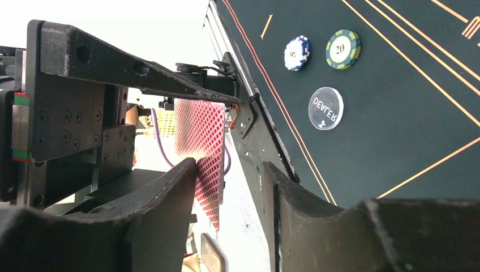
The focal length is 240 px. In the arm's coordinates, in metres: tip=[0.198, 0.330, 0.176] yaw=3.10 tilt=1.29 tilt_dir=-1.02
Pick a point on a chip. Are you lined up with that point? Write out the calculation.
Chip: pixel (342, 52)
Spot straight below the gripper: (227, 164)
Gap right in the image ≈ -0.039 m (measured parallel to the ground, though from here the point appears right of the landing spot)
Gap up in the image ≈ 0.108 m
Image right, in the arm's axes = (cos(yaw), sin(yaw)) = (cos(3.10), sin(3.10)) = (-0.999, 0.042)
Image up, in the arm's axes = (-sin(yaw), cos(yaw)) = (-0.042, -0.999)
Move = gap right × image right + gap up × image up = -0.039 × (-0.999, 0.042) + 0.108 × (-0.042, -0.999) = (0.034, -0.110) m
New position = tip + move = (0.198, 0.330) + (0.034, -0.110) = (0.232, 0.220) m
Length of the move = √(0.034² + (-0.110)²) = 0.115 m
Lined up (within 0.02 m)? 0.115 ≥ 0.02, so no
